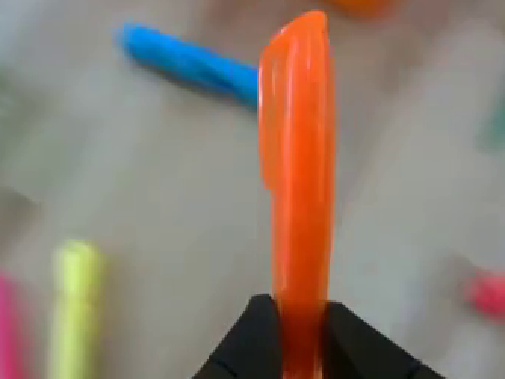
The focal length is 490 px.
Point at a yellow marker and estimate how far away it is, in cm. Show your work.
Position in the image: (80, 263)
Edge pixels: (53, 330), (98, 332)
Span in the image = √((98 − 53)² + (332 − 330)²) = 45 px
Real span ≈ 2.1 cm
Distance = focal length × real span ÷ span in the image = 490 × 2.1 ÷ 45 = 22.9 cm
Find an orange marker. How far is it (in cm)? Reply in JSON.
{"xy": [295, 110], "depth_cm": 9.1}
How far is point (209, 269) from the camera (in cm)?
24.5
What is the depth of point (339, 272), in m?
0.24
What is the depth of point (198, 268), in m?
0.25
